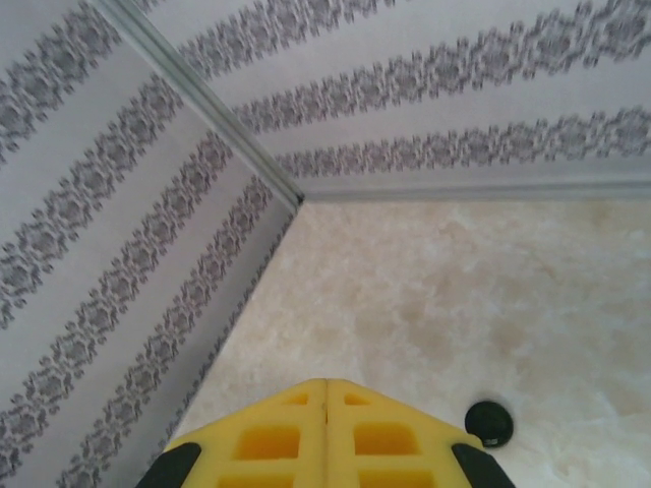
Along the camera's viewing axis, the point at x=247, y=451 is 0.07 m out.
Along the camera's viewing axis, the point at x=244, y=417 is 0.07 m out.
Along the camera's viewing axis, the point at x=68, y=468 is 0.64 m out.
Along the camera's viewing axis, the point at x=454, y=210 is 0.63 m out.
